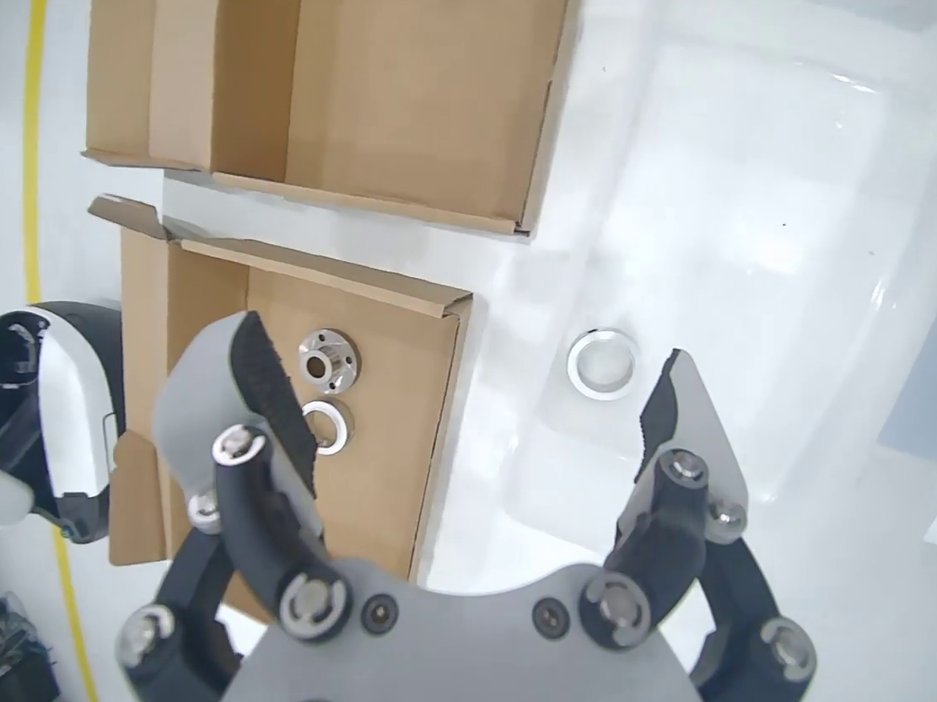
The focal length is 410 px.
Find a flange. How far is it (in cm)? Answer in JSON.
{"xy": [329, 362], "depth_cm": 32.0}
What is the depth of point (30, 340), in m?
1.129
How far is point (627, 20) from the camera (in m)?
0.238
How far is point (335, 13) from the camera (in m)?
0.282
